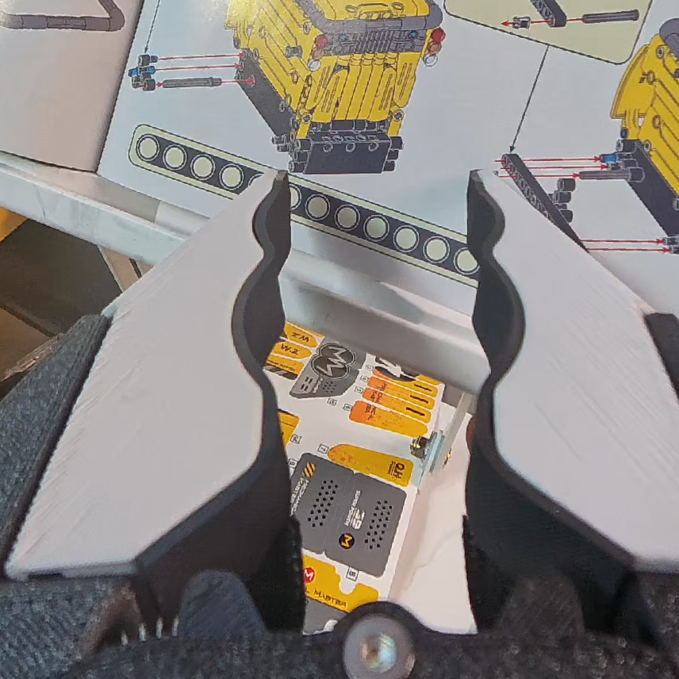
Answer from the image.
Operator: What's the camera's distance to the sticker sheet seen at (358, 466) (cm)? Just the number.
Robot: 31.2
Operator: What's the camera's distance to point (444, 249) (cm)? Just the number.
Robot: 15.0
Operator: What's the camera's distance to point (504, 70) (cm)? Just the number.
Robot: 13.8
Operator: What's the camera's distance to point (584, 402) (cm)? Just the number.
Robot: 7.9
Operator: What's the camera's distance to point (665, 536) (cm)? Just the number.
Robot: 6.6
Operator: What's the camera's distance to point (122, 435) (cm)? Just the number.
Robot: 7.9
